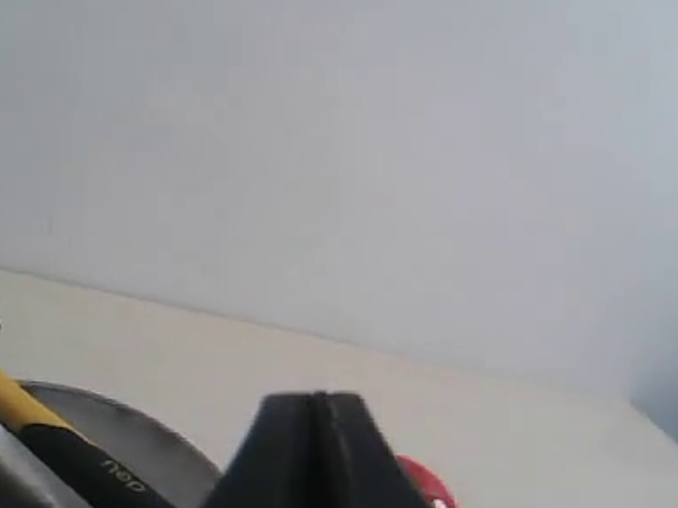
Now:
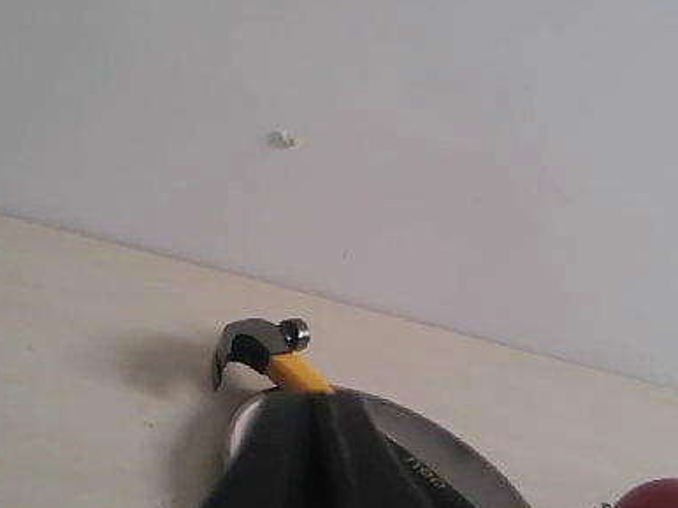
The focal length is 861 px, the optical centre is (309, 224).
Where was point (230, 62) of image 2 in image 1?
out of view
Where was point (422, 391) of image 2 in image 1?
[133, 376]
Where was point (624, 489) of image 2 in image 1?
hidden
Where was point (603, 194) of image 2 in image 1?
[322, 167]
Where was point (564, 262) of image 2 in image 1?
[285, 235]
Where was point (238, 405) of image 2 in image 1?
out of view
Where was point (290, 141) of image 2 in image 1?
out of view
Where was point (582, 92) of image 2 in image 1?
[302, 63]
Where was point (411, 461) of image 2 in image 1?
[108, 465]
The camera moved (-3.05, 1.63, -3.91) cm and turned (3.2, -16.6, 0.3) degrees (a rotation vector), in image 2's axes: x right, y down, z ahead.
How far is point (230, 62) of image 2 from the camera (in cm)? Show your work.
Match in image 1: out of view, so can't triangulate
Depth ≈ 64.3 cm
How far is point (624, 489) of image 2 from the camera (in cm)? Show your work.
Match in image 1: hidden, so can't triangulate
Depth ≈ 63.9 cm
